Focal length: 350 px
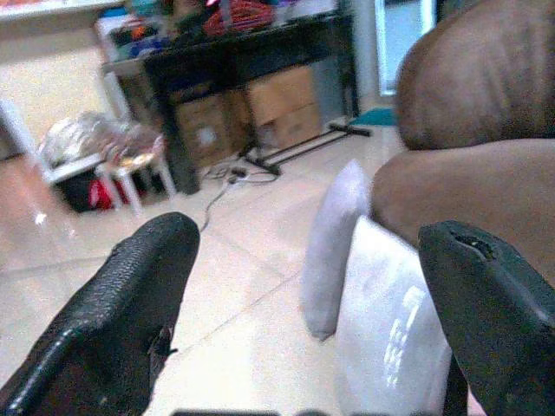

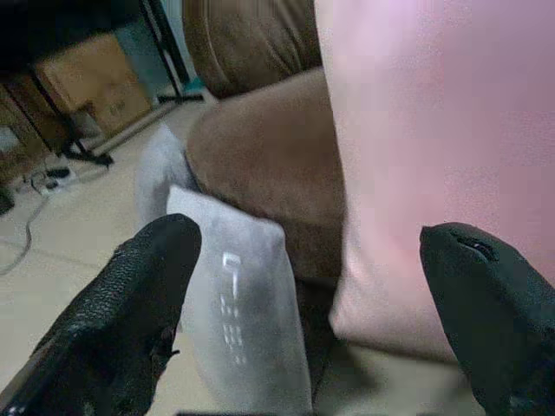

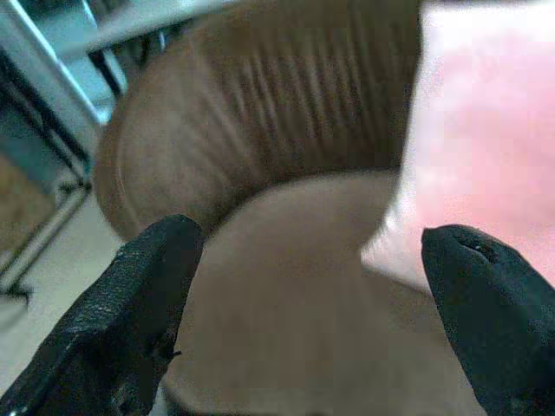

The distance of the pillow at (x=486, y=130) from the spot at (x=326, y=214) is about 13 inches.
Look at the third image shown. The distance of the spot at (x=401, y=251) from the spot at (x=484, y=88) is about 9 inches.
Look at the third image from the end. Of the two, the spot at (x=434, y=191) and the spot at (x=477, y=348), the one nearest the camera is the spot at (x=477, y=348).
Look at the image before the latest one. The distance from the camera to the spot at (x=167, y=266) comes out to 3 inches.
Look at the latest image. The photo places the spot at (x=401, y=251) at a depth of 19 inches.
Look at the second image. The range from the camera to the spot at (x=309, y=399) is 20 inches.
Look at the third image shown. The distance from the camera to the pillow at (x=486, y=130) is 16 inches.
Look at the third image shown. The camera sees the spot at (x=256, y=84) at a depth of 27 inches.
